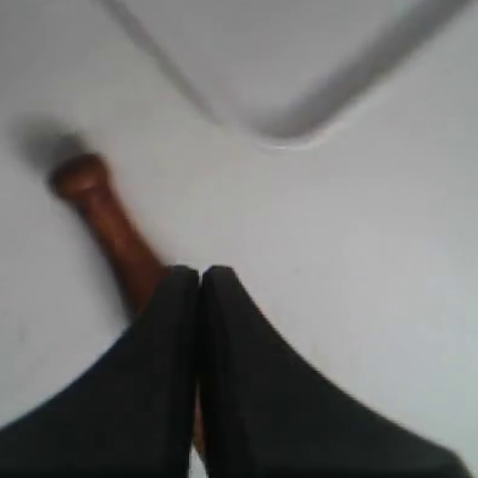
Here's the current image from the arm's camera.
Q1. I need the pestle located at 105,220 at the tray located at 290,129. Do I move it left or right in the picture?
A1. right

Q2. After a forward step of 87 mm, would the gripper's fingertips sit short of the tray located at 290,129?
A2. Yes

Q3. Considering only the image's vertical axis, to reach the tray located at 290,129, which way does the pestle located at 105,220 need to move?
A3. up

